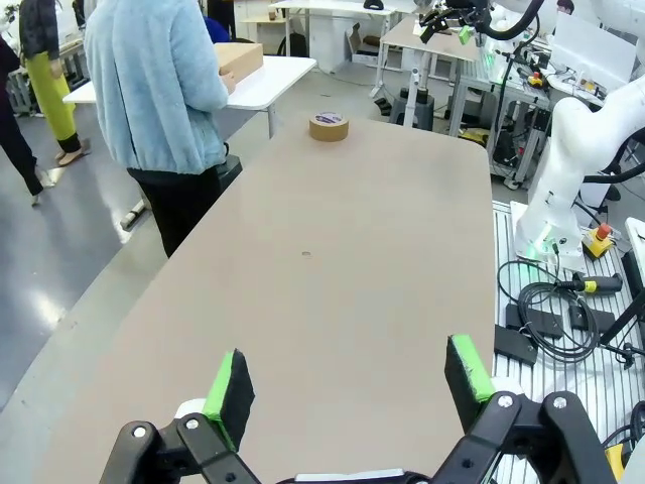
i wonder if the tape roll is wider than 1.8 inches
Answer yes or no.
yes
Report the depth value at the cardboard box @ (x=240, y=59).
49.6 inches
What's the distance between the tape roll @ (x=328, y=126) and the fleece sleeve @ (x=205, y=91)?
13.1 inches
